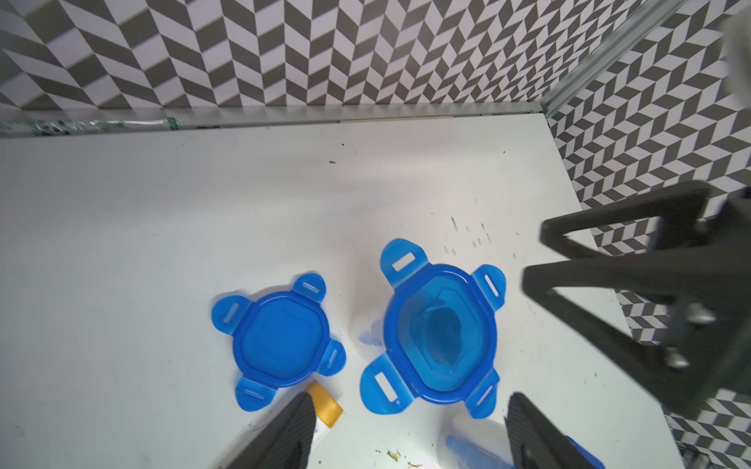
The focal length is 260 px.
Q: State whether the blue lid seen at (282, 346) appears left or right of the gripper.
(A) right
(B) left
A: (B) left
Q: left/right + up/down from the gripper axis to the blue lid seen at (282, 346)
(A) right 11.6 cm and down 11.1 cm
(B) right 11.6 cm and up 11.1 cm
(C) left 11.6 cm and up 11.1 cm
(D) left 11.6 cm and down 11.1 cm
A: (D) left 11.6 cm and down 11.1 cm
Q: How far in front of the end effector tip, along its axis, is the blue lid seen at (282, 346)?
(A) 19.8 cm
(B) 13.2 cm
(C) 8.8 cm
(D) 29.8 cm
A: (B) 13.2 cm
